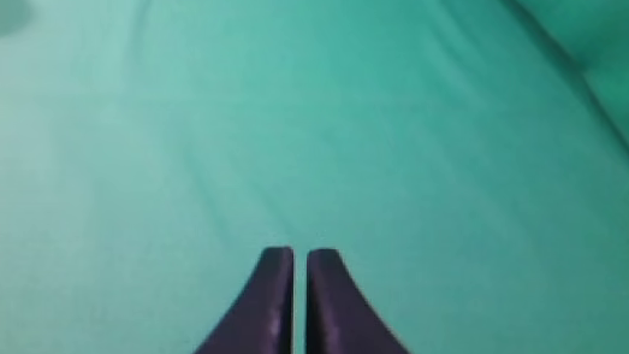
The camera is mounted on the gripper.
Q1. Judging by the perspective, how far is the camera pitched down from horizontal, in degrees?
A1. 43

